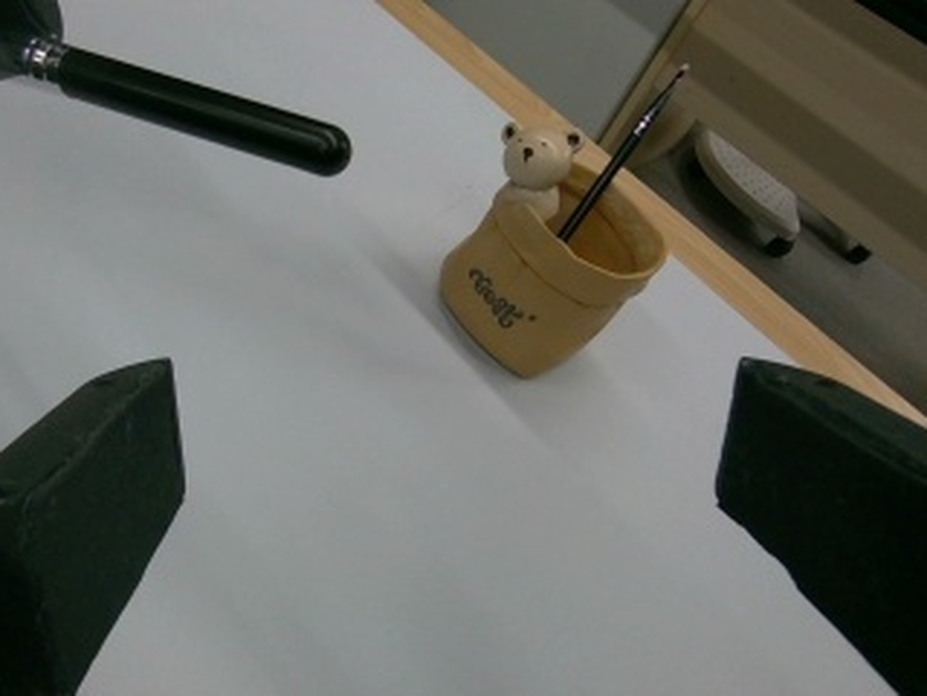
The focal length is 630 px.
width (the glossy black handle)	1 cm
direct distance the cup seen at (x=537, y=294)–the glossy black handle seen at (x=241, y=123)	16 cm
